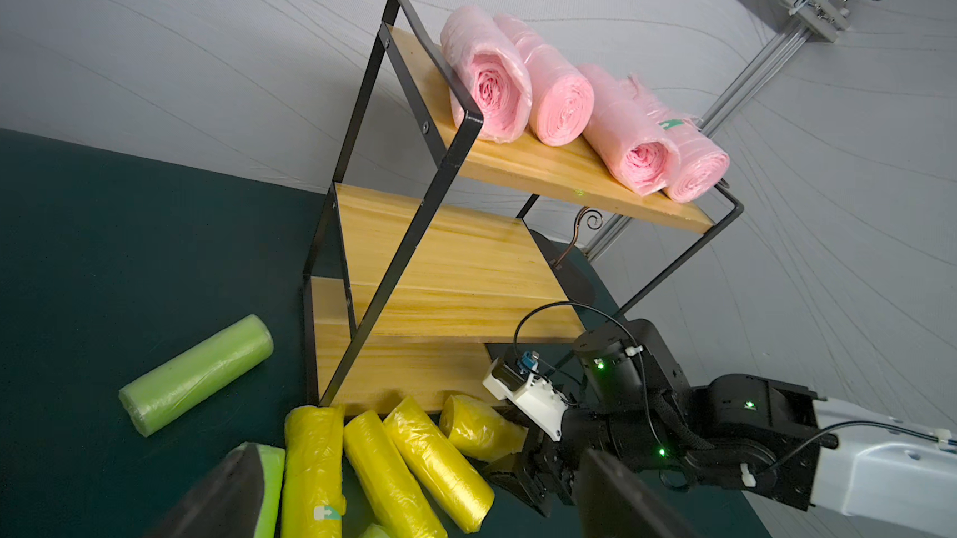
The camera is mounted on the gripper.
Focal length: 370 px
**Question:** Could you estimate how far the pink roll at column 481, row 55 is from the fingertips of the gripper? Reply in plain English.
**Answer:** The separation between the fingertips and the pink roll at column 481, row 55 measures 20.7cm.

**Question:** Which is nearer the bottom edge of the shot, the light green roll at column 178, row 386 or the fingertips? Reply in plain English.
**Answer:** The fingertips are nearer the bottom of the shot than the light green roll at column 178, row 386.

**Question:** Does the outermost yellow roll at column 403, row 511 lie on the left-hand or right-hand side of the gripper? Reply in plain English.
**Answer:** To center on the outermost yellow roll at column 403, row 511, the arm must translate left.

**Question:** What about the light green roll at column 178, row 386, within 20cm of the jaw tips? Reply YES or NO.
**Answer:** NO.

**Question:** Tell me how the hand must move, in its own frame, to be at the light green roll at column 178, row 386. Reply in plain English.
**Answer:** Measured from the fingertips in gripper coordinates, the light green roll at column 178, row 386 lies 23.3cm left, 17.1cm down and 20.6cm forward.

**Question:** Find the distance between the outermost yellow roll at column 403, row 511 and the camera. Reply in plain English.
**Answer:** The scene depth at the outermost yellow roll at column 403, row 511 is 35.3cm.

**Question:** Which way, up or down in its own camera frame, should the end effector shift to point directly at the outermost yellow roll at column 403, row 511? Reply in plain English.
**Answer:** To line up on the outermost yellow roll at column 403, row 511, the camera view shows the gripper should go down.

